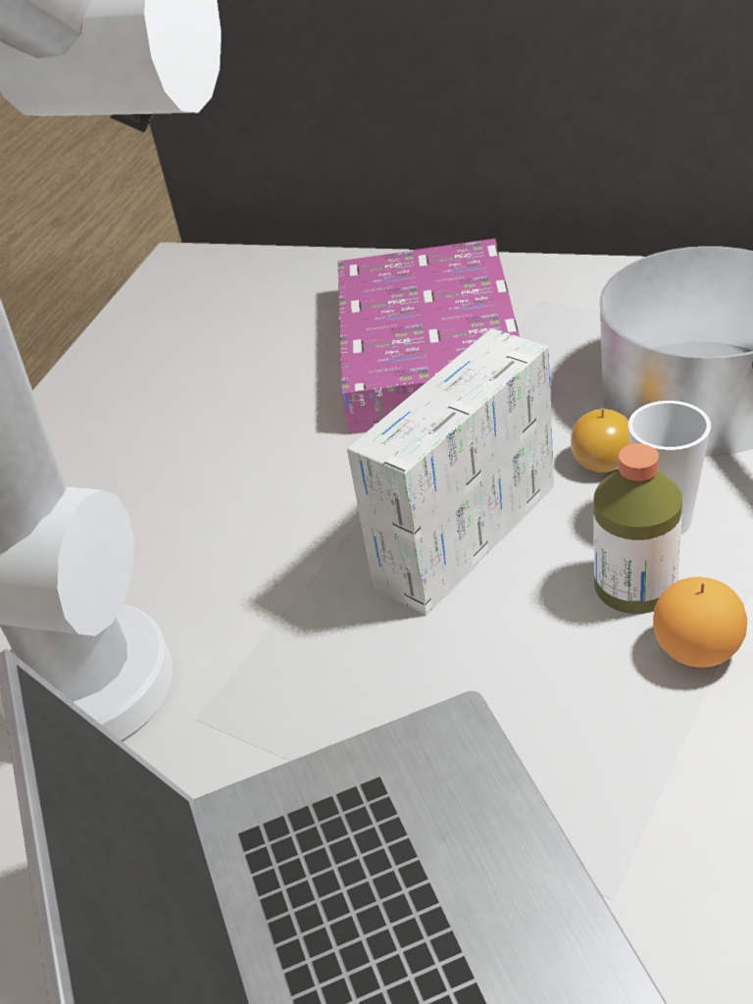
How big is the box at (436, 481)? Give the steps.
Real size: about 22.4 cm
Edges: (367, 551), (548, 370)
Apparent size = sqrt((548 - 367)^2 + (551 - 370)^2) = 256 px
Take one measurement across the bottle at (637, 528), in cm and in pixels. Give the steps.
Real size: about 6.7 cm
Edges: (594, 528), (680, 528)
Apparent size = 680 - 594 = 86 px
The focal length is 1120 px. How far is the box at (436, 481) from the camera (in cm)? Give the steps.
Depth = focal length * real size / apparent size = 1120 * 22.4 / 256 = 98.0 cm
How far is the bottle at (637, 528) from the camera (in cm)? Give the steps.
Depth = focal length * real size / apparent size = 1120 * 6.7 / 86 = 87.3 cm
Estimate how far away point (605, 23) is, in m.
1.271
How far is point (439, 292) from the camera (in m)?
1.262
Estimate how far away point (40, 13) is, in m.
0.672
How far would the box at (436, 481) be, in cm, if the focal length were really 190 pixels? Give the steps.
Depth = focal length * real size / apparent size = 190 * 22.4 / 256 = 16.6 cm
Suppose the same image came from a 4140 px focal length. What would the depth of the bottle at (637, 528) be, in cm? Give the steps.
Depth = focal length * real size / apparent size = 4140 * 6.7 / 86 = 322.5 cm
